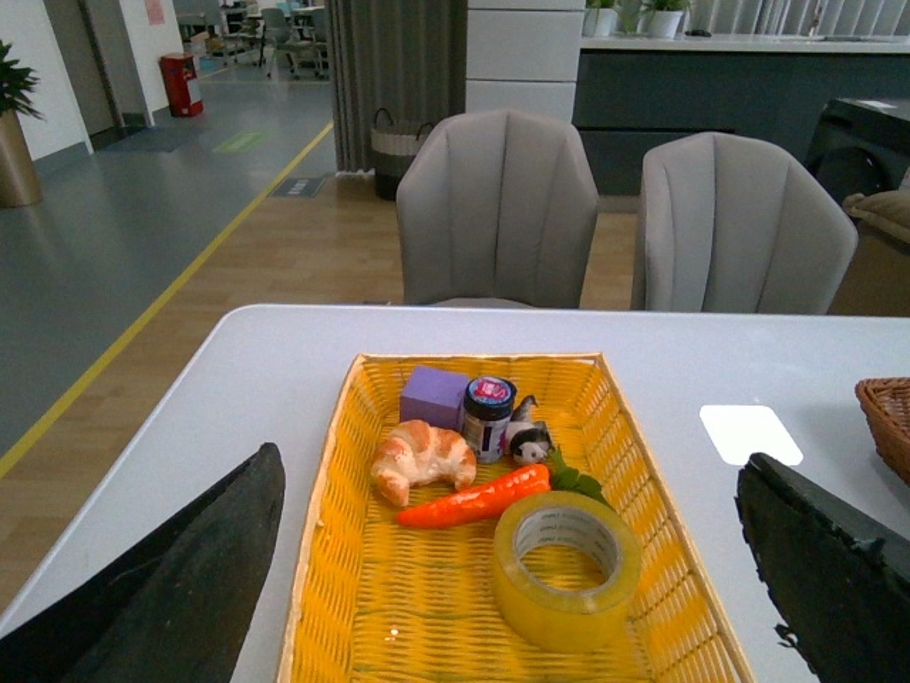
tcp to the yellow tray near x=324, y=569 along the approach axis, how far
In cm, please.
About 19.4 centimetres along the axis.
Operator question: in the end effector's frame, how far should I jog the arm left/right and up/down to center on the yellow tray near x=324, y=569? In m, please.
It's 0.101 metres left and 0.270 metres down.
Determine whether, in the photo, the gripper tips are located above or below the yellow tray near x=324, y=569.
The gripper tips appear above the yellow tray near x=324, y=569 in the photo.
